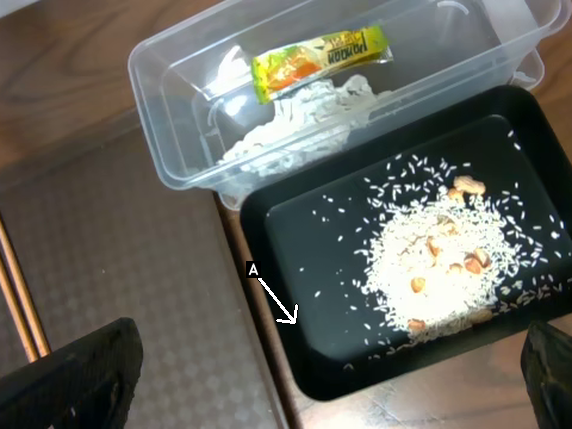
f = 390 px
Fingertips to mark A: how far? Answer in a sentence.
I'd put it at 0.270 m.
